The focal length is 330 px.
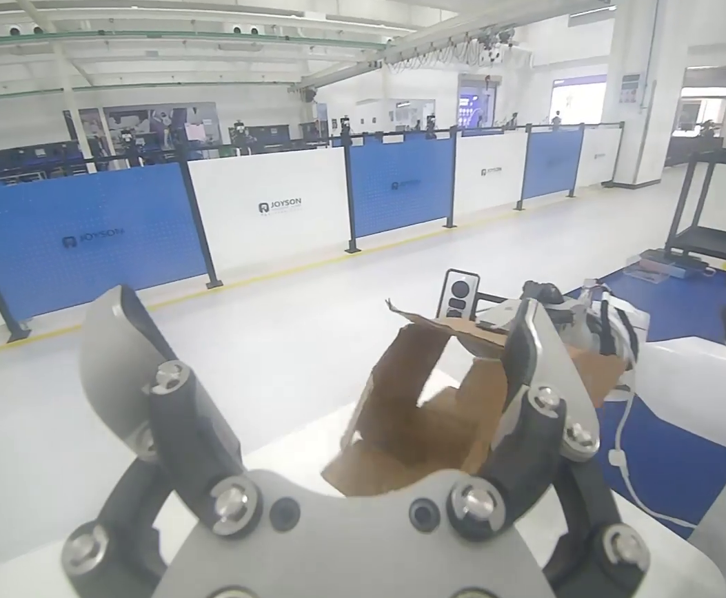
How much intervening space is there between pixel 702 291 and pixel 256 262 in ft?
10.226

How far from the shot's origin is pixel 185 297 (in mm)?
2925

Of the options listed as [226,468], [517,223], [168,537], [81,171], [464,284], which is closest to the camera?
[226,468]

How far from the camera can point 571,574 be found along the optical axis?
0.203 ft

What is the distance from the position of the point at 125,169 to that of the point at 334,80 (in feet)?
14.811

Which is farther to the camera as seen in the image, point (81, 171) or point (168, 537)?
point (81, 171)

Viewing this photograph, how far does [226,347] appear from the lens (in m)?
2.186

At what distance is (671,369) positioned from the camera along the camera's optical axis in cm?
28.5

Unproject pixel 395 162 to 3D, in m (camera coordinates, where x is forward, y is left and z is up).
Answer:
(3.487, -0.349, 1.460)

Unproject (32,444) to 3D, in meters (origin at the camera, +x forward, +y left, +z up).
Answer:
(1.494, 1.605, -0.713)

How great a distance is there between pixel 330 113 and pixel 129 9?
309.5cm

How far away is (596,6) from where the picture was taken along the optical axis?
4.407m

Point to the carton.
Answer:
(412, 417)

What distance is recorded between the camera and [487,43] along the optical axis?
545.9 centimetres

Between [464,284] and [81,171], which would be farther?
[81,171]

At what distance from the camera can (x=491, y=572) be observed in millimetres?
52

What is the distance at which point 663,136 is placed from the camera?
4820 millimetres

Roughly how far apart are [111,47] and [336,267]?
457.9cm
